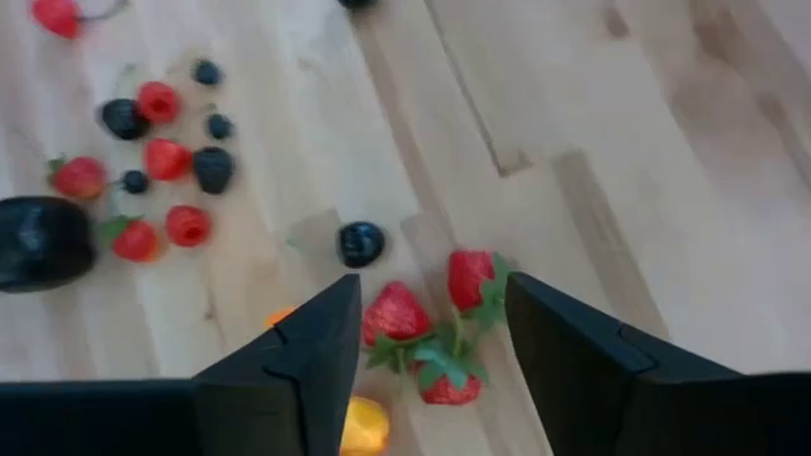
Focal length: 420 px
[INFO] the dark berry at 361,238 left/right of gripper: Left.
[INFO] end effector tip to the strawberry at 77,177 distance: 0.25 m.
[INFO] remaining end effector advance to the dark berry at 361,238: 0.10 m.
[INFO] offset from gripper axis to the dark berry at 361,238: 0.03 m to the left, 0.02 m down.
